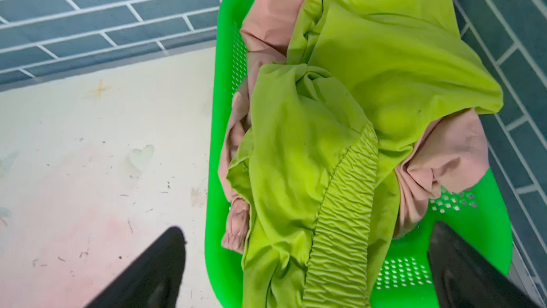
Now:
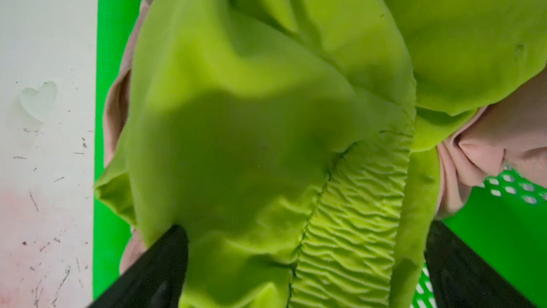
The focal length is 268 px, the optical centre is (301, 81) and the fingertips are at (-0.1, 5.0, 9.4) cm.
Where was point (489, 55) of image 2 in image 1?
[409, 116]
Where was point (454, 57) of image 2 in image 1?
[393, 119]
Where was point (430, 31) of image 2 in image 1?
[381, 106]
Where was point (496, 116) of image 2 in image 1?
[423, 152]
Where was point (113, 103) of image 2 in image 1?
[228, 136]
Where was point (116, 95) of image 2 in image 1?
[229, 132]
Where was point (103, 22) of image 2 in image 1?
[216, 102]
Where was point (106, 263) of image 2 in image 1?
[214, 224]
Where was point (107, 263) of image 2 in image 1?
[216, 228]
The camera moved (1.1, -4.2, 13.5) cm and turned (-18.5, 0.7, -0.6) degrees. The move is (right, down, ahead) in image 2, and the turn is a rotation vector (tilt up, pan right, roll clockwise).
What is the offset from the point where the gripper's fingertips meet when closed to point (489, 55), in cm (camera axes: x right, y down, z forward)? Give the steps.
In image 1: (409, 116)
Lens distortion: small
Corrected for the turn = (409, 116) rotated by (18.5, -0.7, 0.6) degrees = (406, 30)
Parallax in x = 406 - 489 = -83 px
Pixels from centre = 406 - 301 = 105 px
Depth = (focal length × move right - pixels from centre × move ahead) / parallax = (268 × 1.1 - 105 × 13.5) / (-83) = (294.8 - 1417.5) / (-83) = -1122.7 / (-83) = 13.5 cm
Right of the camera = (x - centre x) × depth / focal length = (489 - 301) × 13.5 / 268 = 9.5 cm
Down from the camera = (y - centre y) × depth / focal length = (55 - 81) × 13.5 / 268 = -1.3 cm
From the fingertips = (right, down, depth) - fingertips = (9.5, -1.3, 13.5) - (-0.1, 5.0, 9.4) = (9.6, -6.3, 4.1) cm
Would the fingertips close on that exact spot? no
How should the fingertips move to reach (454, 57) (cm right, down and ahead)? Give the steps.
In image 1: (393, 119)
Lens distortion: small
Corrected for the turn = (393, 119) rotated by (18.5, -0.7, 0.6) degrees = (390, 33)
Parallax in x = 390 - 454 = -64 px
Pixels from centre = 390 - 301 = 89 px
Depth = (focal length × move right - pixels from centre × move ahead) / parallax = (268 × 1.1 - 89 × 13.5) / (-64) = (294.8 - 1201.5) / (-64) = -906.7 / (-64) = 14.2 cm
Right of the camera = (x - centre x) × depth / focal length = (454 - 301) × 14.2 / 268 = 8.1 cm
Down from the camera = (y - centre y) × depth / focal length = (57 - 81) × 14.2 / 268 = -1.3 cm
From the fingertips = (right, down, depth) - fingertips = (8.1, -1.3, 14.2) - (-0.1, 5.0, 9.4) = (8.2, -6.3, 4.8) cm
Would the fingertips close on that exact spot? no
